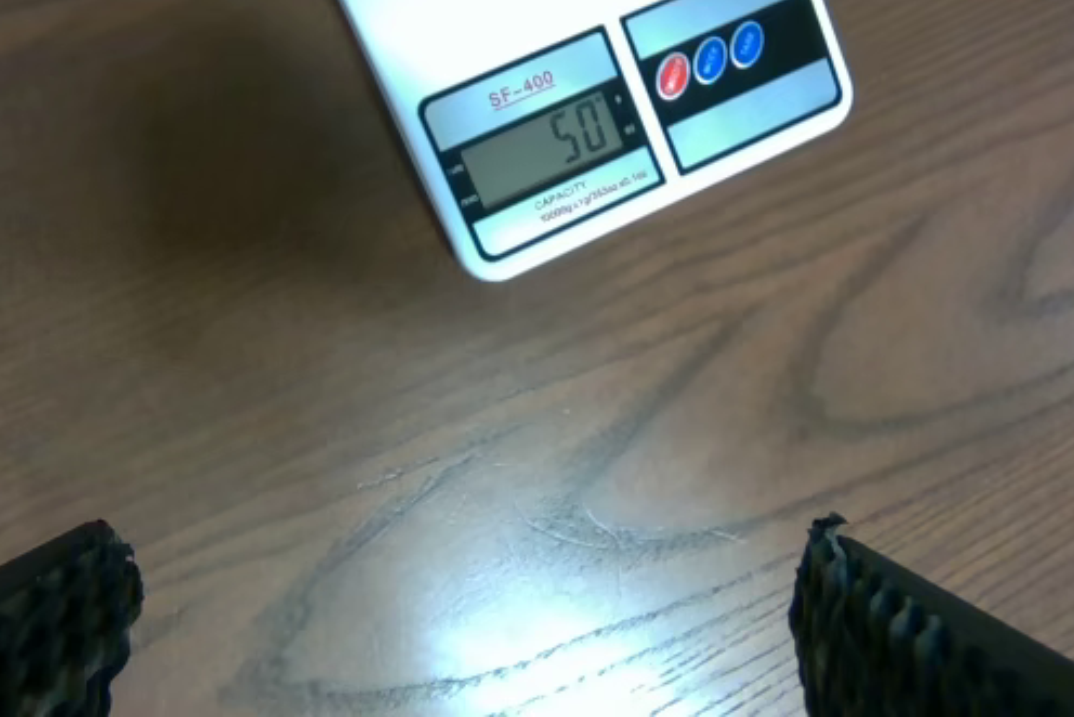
Measured from the camera's view, what's the offset of the scale at pixel 607,68 from the display at pixel 564,139 in left/right, up/down and forward/back? Measure in centimeters.
Right by 1.4 centimeters, up by 2.4 centimeters, forward by 0.1 centimeters
Is the display too wide to fit between gripper fingers opened all the way to 1 centimeter? Write 1 for yes and 0 for no.
1
